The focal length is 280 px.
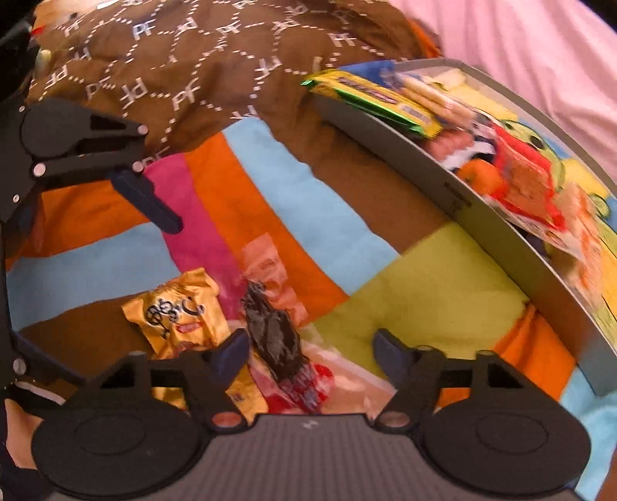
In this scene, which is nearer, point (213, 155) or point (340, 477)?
point (340, 477)

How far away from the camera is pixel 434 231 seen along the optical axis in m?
0.167

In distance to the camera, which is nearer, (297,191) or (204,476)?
(204,476)

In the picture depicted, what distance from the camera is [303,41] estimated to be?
0.238 m

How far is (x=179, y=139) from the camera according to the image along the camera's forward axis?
22.5cm

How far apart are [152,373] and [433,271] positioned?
0.149 metres

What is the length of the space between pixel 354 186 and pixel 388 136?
45mm

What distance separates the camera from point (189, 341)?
0.140 m

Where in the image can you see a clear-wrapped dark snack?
(274, 339)

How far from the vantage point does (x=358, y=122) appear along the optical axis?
202mm

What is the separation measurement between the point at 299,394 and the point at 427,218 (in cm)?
13.2

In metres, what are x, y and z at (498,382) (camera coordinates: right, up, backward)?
(0.058, -0.035, -0.069)

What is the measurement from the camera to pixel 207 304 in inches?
6.17

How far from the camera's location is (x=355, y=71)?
0.228 m

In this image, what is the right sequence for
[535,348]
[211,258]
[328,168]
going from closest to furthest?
1. [535,348]
2. [211,258]
3. [328,168]

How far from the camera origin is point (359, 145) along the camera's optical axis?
0.726 ft

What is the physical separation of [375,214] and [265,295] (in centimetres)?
8.6

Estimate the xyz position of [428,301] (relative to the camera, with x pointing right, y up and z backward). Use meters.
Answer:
(0.065, -0.019, -0.149)
